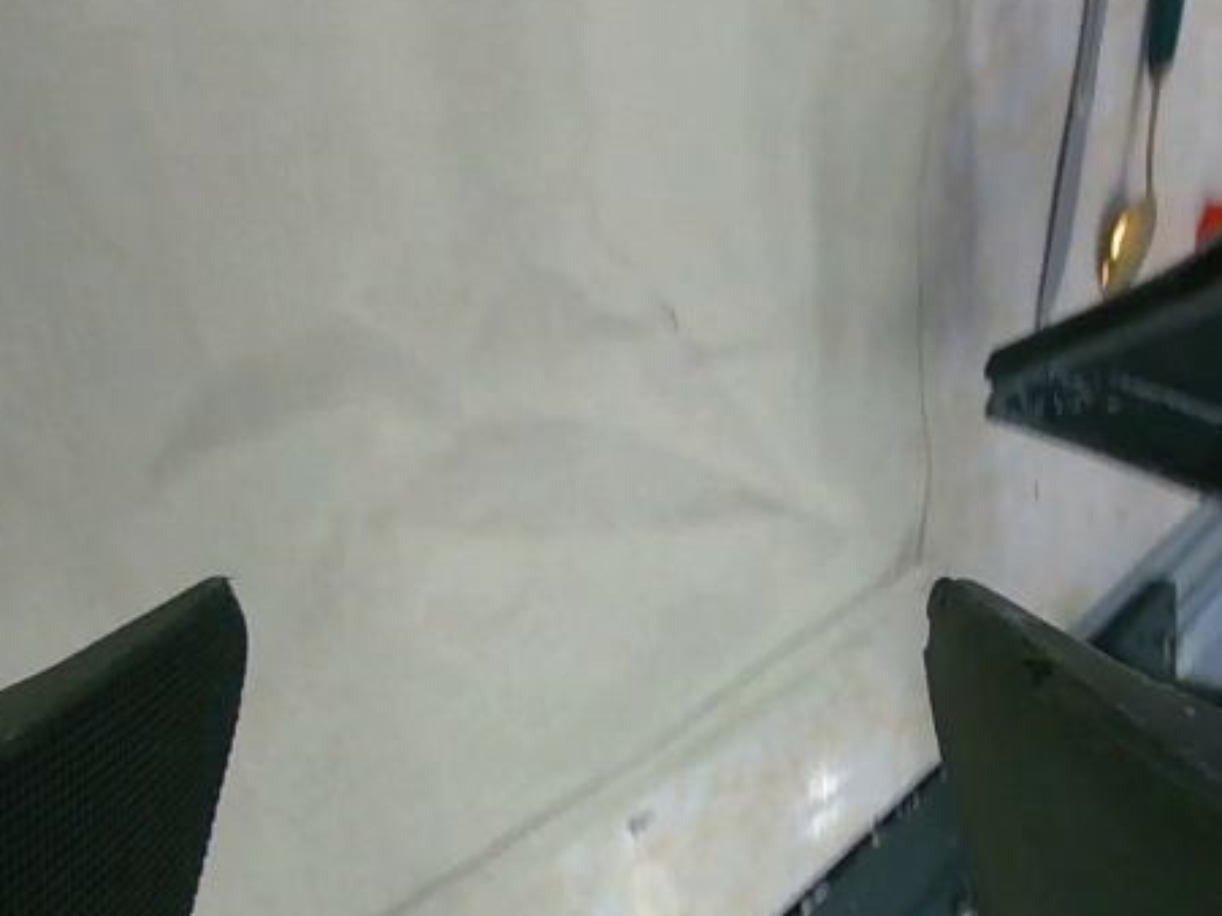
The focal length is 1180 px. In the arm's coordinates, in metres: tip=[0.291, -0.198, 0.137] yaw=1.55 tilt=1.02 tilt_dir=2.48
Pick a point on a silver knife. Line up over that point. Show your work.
Silver knife: at (1082, 82)
Going straight down, the gripper lands at: (171, 502)
Offset right in the image: about 0.400 m
Offset up in the image: about 0.137 m
Image right, in the arm's axes = (cos(yaw), sin(yaw)) = (cos(1.55), sin(1.55)) = (0.021, 1.000)
Image up, in the arm's axes = (-sin(yaw), cos(yaw)) = (-1.000, 0.021)
Move = offset right * image right + offset up * image up = 0.400 * (0.021, 1.000) + 0.137 * (-1.000, 0.021) = (-0.129, 0.403) m
Goal = tip + move = (0.291, -0.198) + (-0.129, 0.403) = (0.162, 0.205) m
Distance to move = sqrt((-0.129)^2 + 0.403^2) = 0.423 m
Already lined up (within 0.02 m)? 0.423 >= 0.02, so no
